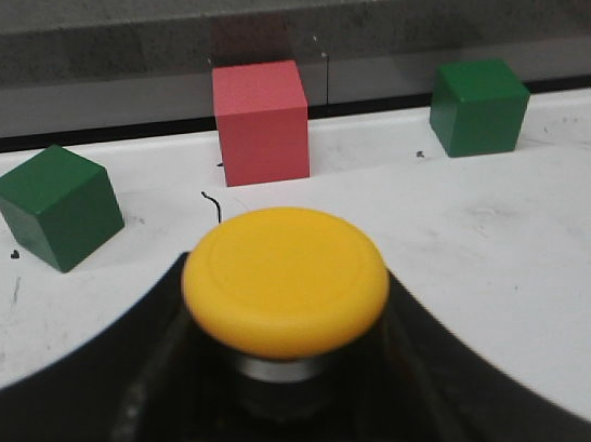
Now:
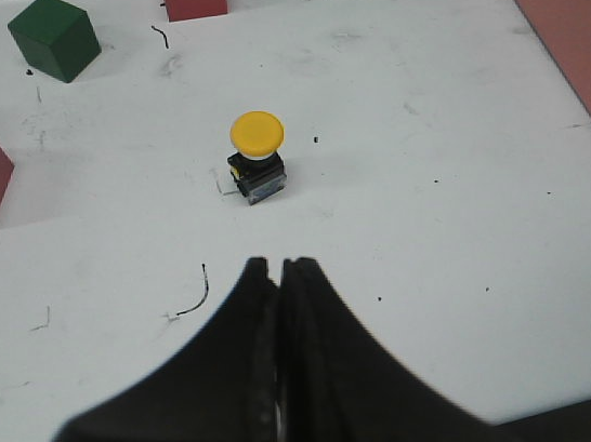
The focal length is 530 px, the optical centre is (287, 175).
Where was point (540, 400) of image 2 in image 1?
out of view
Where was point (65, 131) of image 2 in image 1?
[37, 355]
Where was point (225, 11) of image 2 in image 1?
[307, 174]
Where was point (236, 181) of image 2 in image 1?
out of view
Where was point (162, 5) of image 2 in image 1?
[220, 166]
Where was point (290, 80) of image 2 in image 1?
[410, 279]
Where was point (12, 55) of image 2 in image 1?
out of view
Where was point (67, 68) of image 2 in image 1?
[64, 250]
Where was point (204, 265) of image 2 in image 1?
out of view
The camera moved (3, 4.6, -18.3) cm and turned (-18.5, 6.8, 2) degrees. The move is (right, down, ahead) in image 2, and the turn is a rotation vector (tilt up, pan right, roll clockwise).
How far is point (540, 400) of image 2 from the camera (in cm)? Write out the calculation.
In image 1: out of view, so can't triangulate
Estimated depth ≈ 35.9 cm
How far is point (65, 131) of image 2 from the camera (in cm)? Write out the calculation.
In image 1: (37, 355)
Lens distortion: small
Corrected for the turn = (37, 355) rotated by (18.5, -6.8, -2) degrees = (-24, 192)
Shift in x = -24 - 65 = -89 px
Pixels from centre = -24 - 287 = -311 px
Depth = (focal length * move right - pixels from centre * move ahead) / shift = (530 * 3 - (-311) * (-18.3)) / (-89) = (1590 - 5691.3) / (-89) = -4101.3 / (-89) = 46.1 cm
